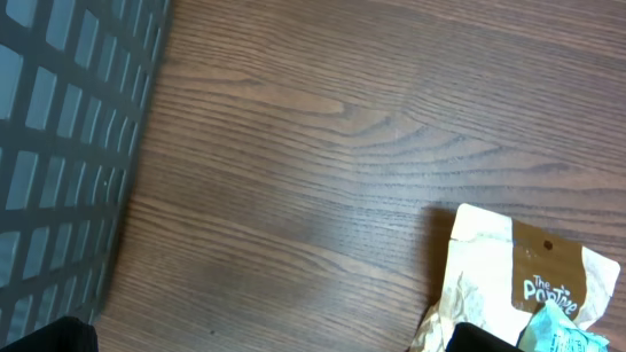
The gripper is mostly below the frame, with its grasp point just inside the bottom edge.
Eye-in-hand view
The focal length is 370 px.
The packet at <568, 347>, relative to the gripper: left side or right side? Tell me briefly.
=> Easy: right.
Determine, in the wrist camera frame, whether the TCP must shift up or down to point straight at the packet at <568, 347>. Tell me briefly.
=> Down in the wrist-cam view.
